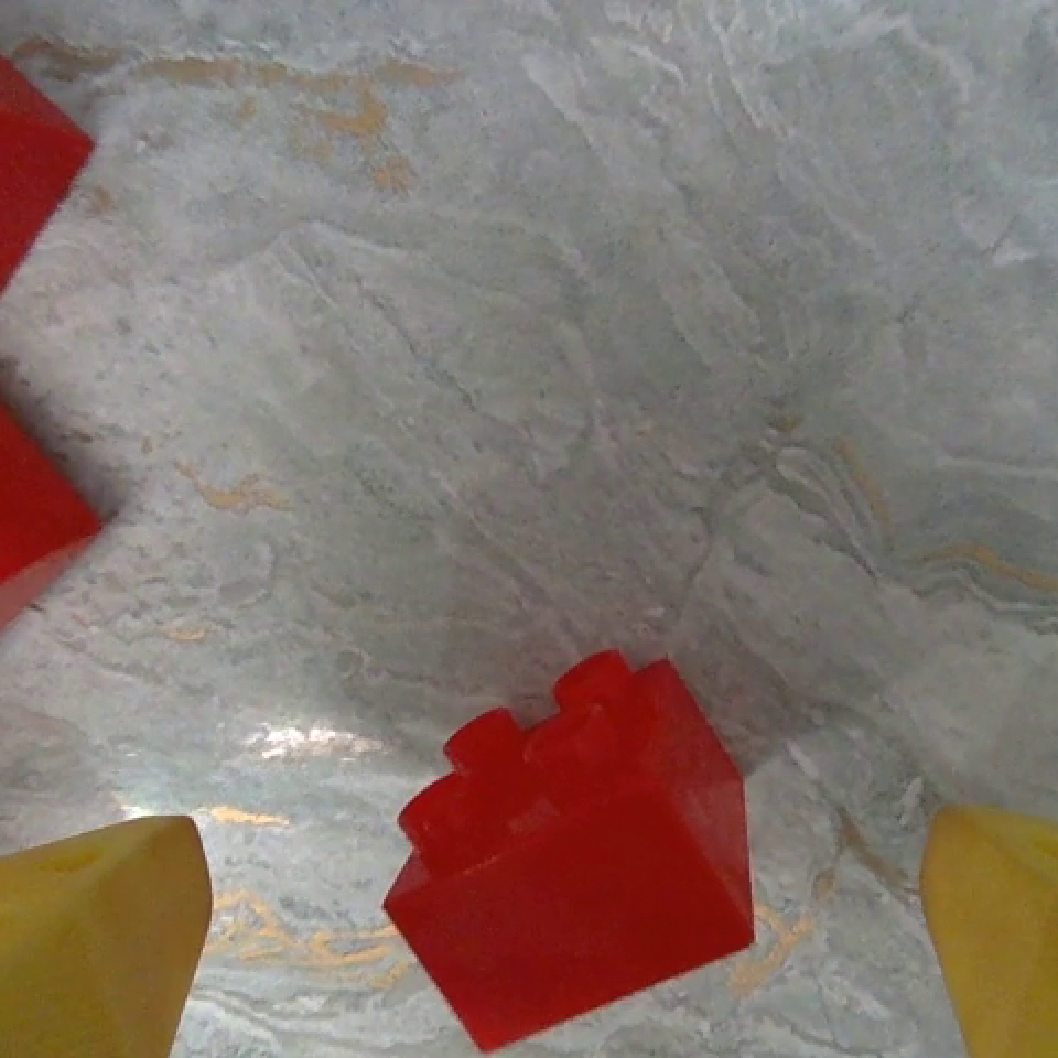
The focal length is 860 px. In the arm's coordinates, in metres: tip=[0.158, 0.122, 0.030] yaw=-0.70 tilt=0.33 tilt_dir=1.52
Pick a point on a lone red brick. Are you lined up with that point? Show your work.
Lone red brick: pixel (574, 882)
Going straight down, the gripper lands at: (568, 855)
Gap right in the image ≈ 0.003 m
Gap up in the image ≈ 0.004 m
Image right, in the arm's axes = (cos(yaw), sin(yaw)) = (cos(-0.70), sin(-0.70)) = (0.765, -0.644)
Image up, in the arm's axes = (-sin(yaw), cos(yaw)) = (0.644, 0.765)
Move = gap right · image right + gap up · image up = 0.003 · (0.765, -0.644) + 0.004 · (0.644, 0.765) = (0.005, 0.001) m
New position = tip + move = (0.158, 0.122) + (0.005, 0.001) = (0.163, 0.123) m
Length of the move = √(0.005² + 0.001²) = 0.005 m
Lined up (within 0.02 m)? 0.005 < 0.02, so yes
